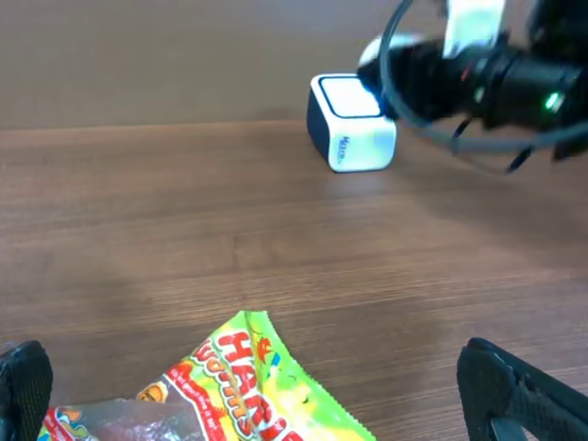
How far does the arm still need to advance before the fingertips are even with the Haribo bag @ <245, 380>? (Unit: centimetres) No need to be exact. 10 centimetres
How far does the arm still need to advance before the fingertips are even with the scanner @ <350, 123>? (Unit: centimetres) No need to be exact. 41 centimetres
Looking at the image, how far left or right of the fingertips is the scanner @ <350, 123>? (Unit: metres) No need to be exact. right 0.11 metres
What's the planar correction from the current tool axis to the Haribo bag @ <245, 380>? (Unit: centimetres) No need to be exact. left 1 centimetre, down 11 centimetres
